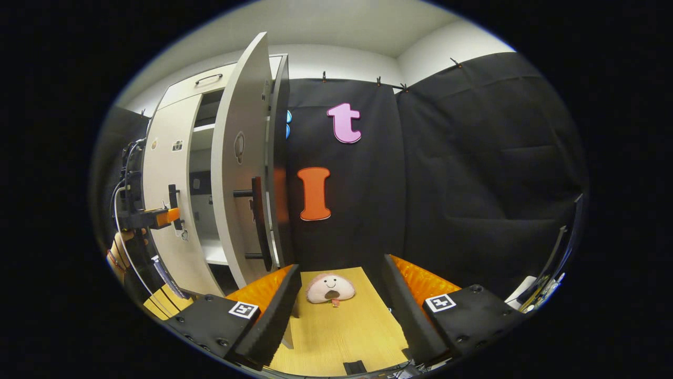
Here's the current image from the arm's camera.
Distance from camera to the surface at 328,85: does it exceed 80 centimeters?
no

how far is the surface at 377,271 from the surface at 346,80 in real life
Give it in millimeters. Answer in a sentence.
The 3D distance between the surface at 346,80 and the surface at 377,271 comes to 648 millimeters.

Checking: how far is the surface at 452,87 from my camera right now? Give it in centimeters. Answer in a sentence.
The distance from the camera to the surface at 452,87 is 26.3 centimeters.

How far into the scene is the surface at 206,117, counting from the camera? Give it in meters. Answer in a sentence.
The surface at 206,117 lies at roughly 0.233 meters from the camera.

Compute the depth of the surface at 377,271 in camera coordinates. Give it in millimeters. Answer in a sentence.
The estimated depth of the surface at 377,271 from the camera is 433 millimeters.

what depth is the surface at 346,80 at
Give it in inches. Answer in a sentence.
The distance between the lens and the surface at 346,80 is 15.6 inches.

